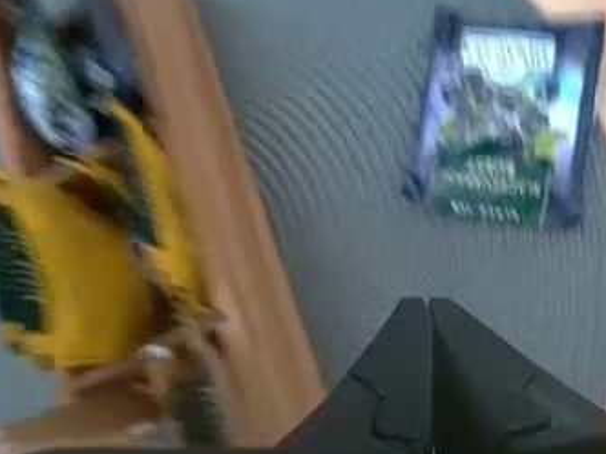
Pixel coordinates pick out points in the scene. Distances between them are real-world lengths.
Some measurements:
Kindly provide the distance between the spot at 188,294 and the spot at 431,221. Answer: 9 cm.
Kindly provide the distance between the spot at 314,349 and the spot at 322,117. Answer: 9 cm.
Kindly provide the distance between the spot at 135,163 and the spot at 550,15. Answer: 16 cm.
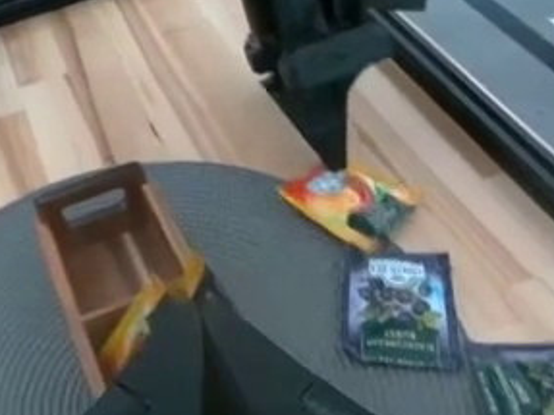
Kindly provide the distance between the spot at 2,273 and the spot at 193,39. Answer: 28 cm.
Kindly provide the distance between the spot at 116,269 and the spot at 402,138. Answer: 23 cm.
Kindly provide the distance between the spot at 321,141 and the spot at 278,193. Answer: 5 cm.
